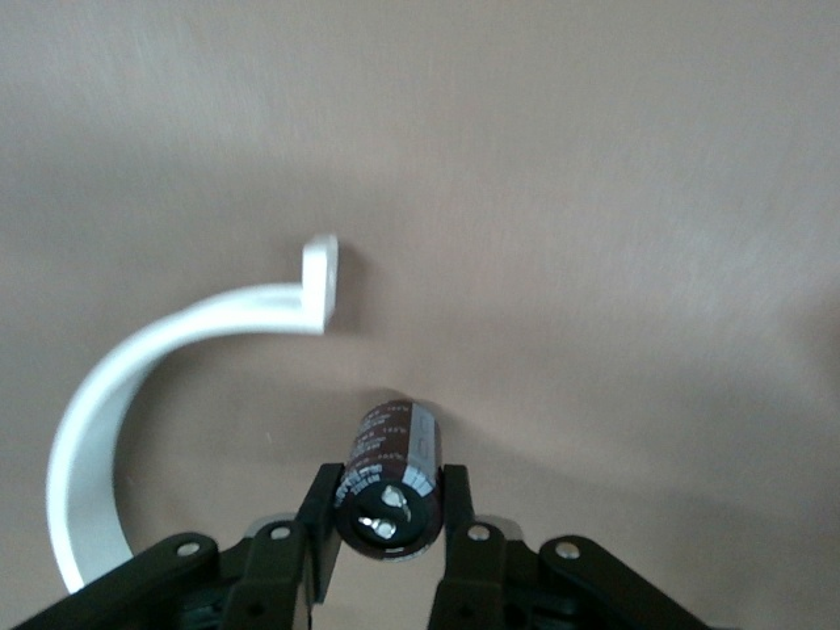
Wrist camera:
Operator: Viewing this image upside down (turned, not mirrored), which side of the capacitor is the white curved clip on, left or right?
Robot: Right
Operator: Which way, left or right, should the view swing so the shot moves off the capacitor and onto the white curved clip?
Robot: Left
